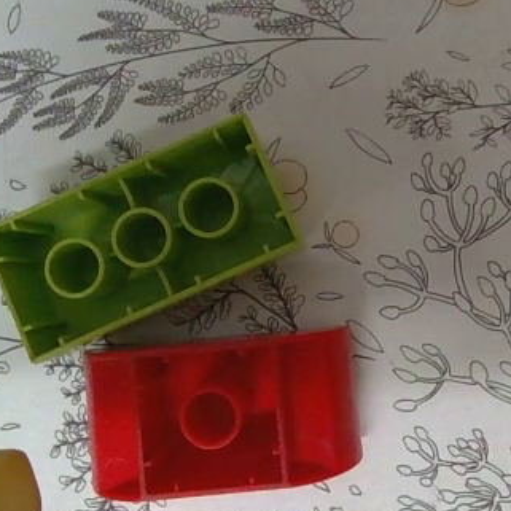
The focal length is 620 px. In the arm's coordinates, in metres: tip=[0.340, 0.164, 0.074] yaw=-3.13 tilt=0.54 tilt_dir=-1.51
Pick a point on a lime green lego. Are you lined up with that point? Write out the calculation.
Lime green lego: pixel (195, 214)
Spot straight below the gripper: (350, 423)
Error right in the image ≈ -0.033 m
Error up in the image ≈ 0.046 m
Image right, in the arm's axes = (cos(yaw), sin(yaw)) = (cos(-3.13), sin(-3.13)) = (-1.000, -0.012)
Image up, in the arm's axes = (-sin(yaw), cos(yaw)) = (0.012, -1.000)
Move = error right × image right + error up × image up = -0.033 × (-1.000, -0.012) + 0.046 × (0.012, -1.000) = (0.034, -0.046) m
New position = tip + move = (0.340, 0.164) + (0.034, -0.046) = (0.374, 0.118) m
Length of the move = √(0.034² + (-0.046)²) = 0.057 m
Lined up (within 0.02 m)? 0.057 ≥ 0.02, so no
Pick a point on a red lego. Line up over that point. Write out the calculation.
Red lego: pixel (241, 413)
Spot straight below the gripper: (350, 423)
Error right in the image ≈ -0.023 m
Error up in the image ≈ 0.003 m
Image right, in the arm's axes = (cos(yaw), sin(yaw)) = (cos(-3.13), sin(-3.13)) = (-1.000, -0.012)
Image up, in the arm's axes = (-sin(yaw), cos(yaw)) = (0.012, -1.000)
Move = error right × image right + error up × image up = -0.023 × (-1.000, -0.012) + 0.003 × (0.012, -1.000) = (0.023, -0.003) m
New position = tip + move = (0.340, 0.164) + (0.023, -0.003) = (0.363, 0.161) m
Length of the move = √(0.023² + (-0.003)²) = 0.023 m
Already lined up (within 0.02 m)? 0.023 ≥ 0.02, so no
